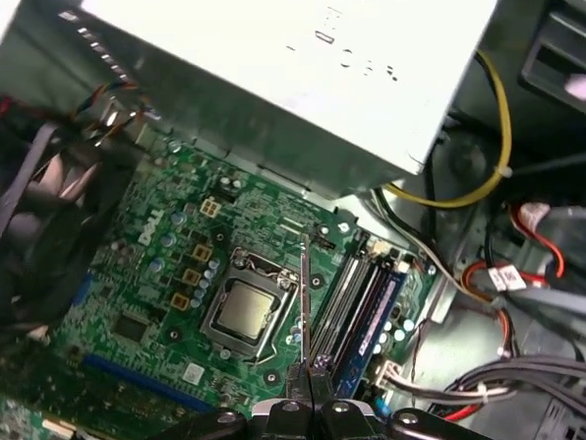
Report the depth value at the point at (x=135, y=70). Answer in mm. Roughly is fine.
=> 175 millimeters.
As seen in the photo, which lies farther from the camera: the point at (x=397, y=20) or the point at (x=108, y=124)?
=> The point at (x=108, y=124).
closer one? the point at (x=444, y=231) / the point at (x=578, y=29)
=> The point at (x=578, y=29).
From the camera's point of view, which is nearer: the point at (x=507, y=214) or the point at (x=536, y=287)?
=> The point at (x=536, y=287).
